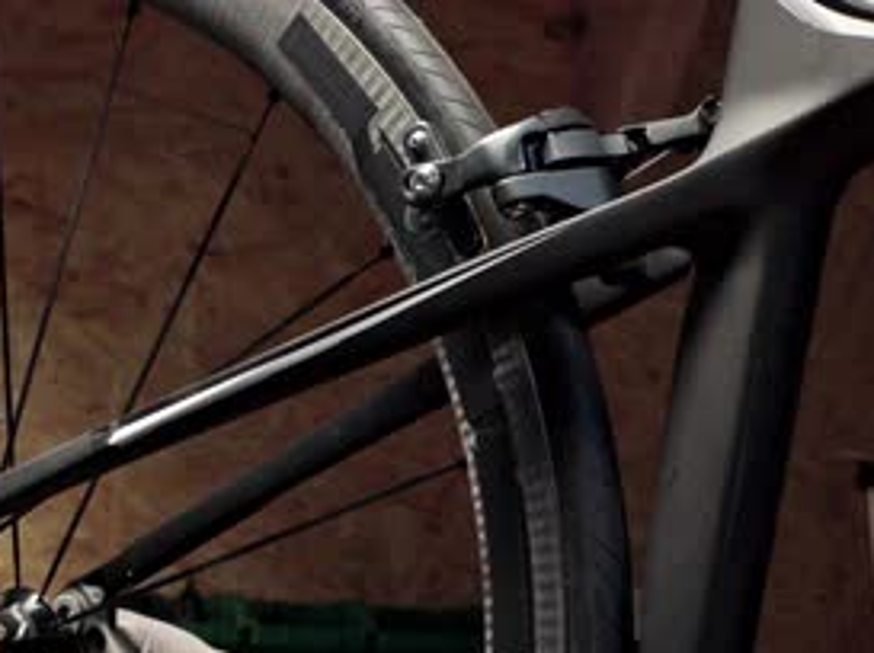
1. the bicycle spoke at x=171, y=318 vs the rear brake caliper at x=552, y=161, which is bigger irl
The bicycle spoke, in real size.
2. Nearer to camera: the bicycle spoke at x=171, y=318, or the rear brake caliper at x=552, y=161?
The rear brake caliper is closest.
